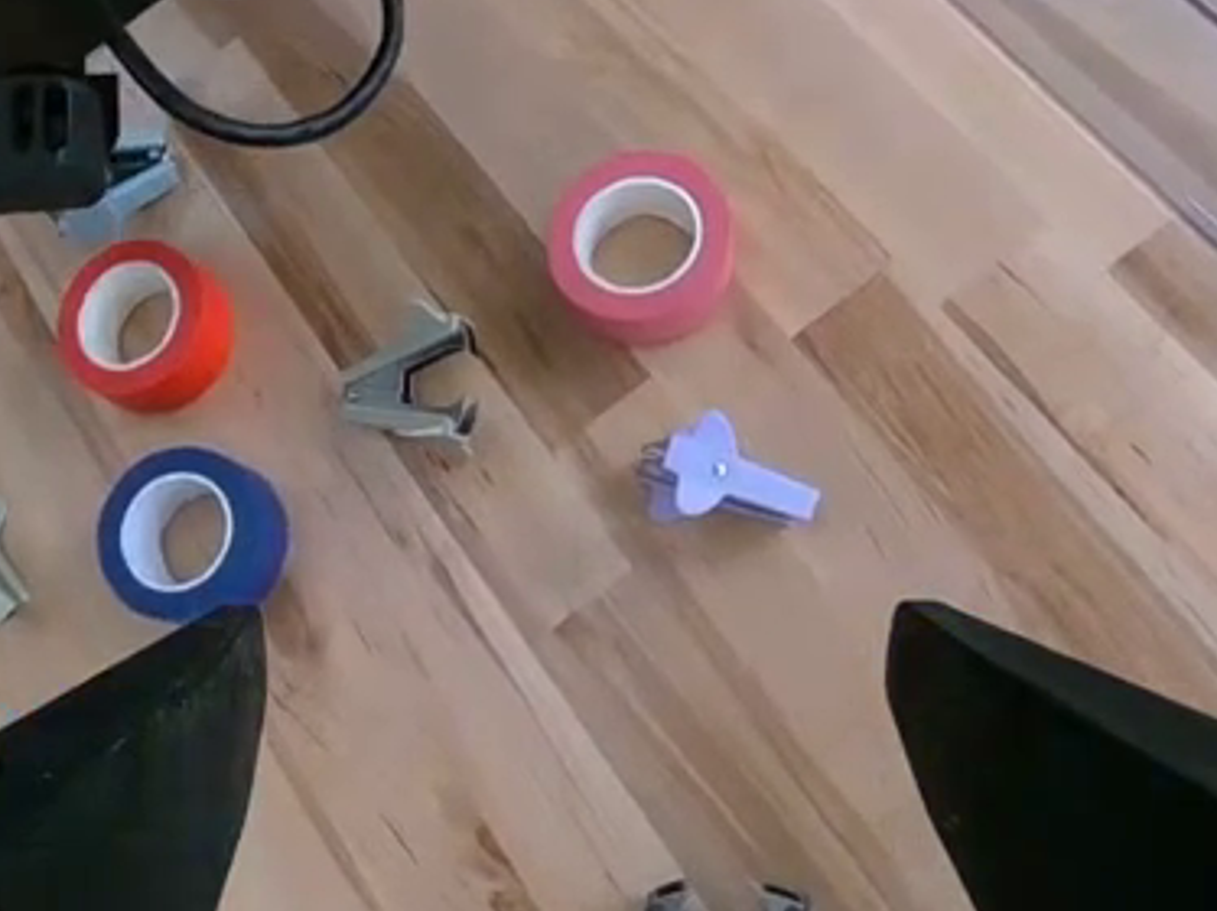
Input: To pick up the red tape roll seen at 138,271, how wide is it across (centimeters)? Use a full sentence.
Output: To grasp the red tape roll seen at 138,271, the gripper must open about 6.6 centimeters.
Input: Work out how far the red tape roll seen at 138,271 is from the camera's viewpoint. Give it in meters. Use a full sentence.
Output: In this image, the depth of the red tape roll seen at 138,271 is roughly 0.401 meters.
